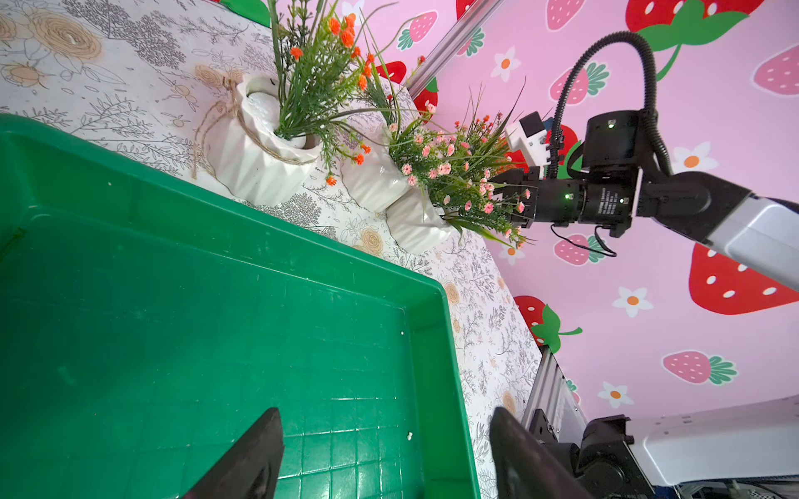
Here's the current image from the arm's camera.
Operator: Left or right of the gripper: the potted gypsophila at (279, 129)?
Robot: Left.
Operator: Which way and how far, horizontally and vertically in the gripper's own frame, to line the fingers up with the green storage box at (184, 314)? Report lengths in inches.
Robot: The in-plane displacement from the gripper axis to the green storage box at (184, 314) amounts to 6.0 in left and 1.6 in down.
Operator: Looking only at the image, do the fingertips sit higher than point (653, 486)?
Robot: Yes.
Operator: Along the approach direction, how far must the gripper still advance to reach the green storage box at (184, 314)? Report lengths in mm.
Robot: Close to 107 mm.
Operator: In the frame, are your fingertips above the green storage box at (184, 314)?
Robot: No.
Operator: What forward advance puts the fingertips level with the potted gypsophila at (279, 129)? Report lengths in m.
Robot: The potted gypsophila at (279, 129) is 0.209 m ahead.
